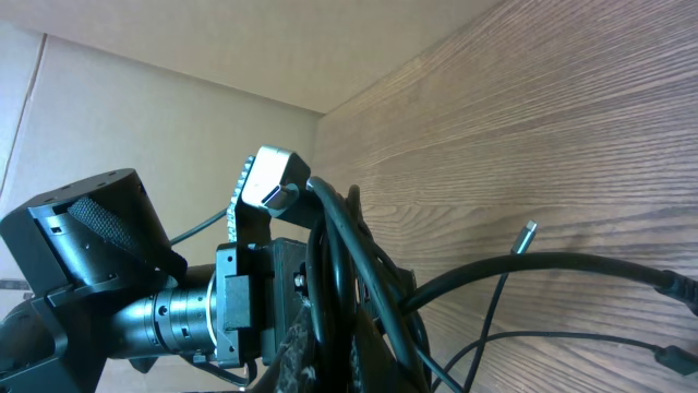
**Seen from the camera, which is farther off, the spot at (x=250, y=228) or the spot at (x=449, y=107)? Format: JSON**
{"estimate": "spot at (x=449, y=107)"}

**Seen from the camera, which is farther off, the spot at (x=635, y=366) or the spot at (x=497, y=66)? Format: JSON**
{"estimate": "spot at (x=497, y=66)"}

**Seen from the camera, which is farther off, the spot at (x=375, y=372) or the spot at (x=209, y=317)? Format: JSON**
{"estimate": "spot at (x=209, y=317)"}

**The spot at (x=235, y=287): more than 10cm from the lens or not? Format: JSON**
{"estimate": true}

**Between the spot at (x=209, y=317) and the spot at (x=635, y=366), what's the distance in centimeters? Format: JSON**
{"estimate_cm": 30.1}

